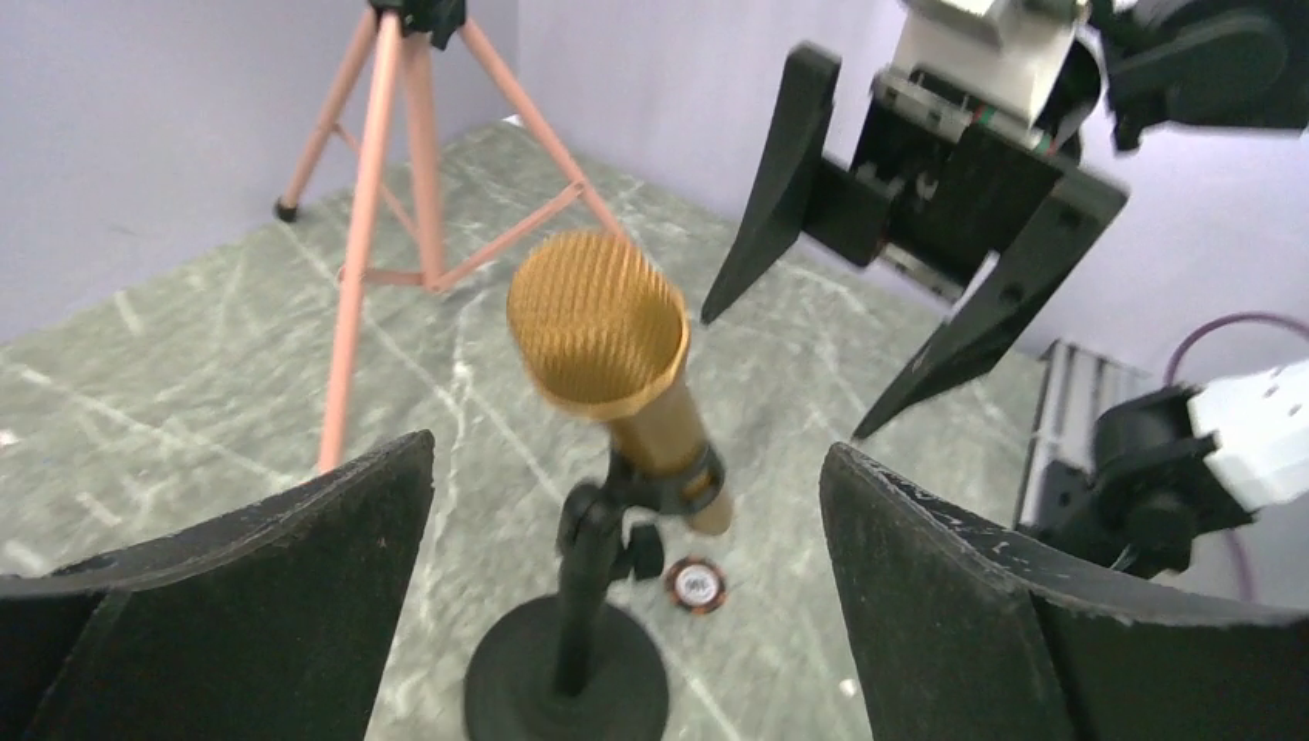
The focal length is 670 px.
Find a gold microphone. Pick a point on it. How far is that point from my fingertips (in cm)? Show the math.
Where the fingertips would meet: at (625, 453), depth ~ 14.9 cm
Gold microphone: at (598, 307), depth ~ 17.0 cm
Ahead = object depth - fingertip depth = 17.0 - 14.9 = 2.1 cm
Right of the fingertips ~ -0.8 cm
Down from the fingertips ~ -3.4 cm
Straight-line distance = sqrt(ahead**2 + right**2 + down**2) = sqrt(2.1**2 + (-0.8)**2 + (-3.4)**2) = 4.1 cm
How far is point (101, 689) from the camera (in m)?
0.06
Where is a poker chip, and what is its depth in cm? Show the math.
Position in the image: (693, 579)
Edge pixels: (666, 585), (726, 585)
Size in the image = 726 - 666 = 60 px
Actual size ~ 4.0 cm
Distance = focal length * actual size / size in the image = 670 * 4.0 / 60 = 44.7 cm
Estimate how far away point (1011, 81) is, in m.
0.24
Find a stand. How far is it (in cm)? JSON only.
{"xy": [406, 34], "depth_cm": 38.9}
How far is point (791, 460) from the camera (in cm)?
52.6
